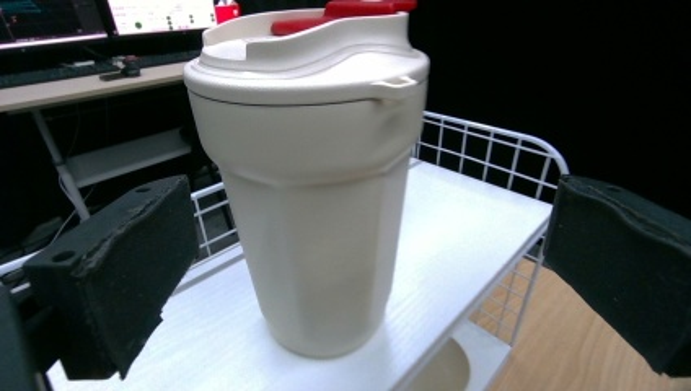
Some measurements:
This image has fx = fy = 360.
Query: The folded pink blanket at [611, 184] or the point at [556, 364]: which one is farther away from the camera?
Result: I don't see any folded pink blanket in this image.
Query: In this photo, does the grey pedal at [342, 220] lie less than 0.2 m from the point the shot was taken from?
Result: I don't see the grey pedal anywhere in the frame.
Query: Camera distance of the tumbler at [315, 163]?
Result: 0.117 m from the camera.
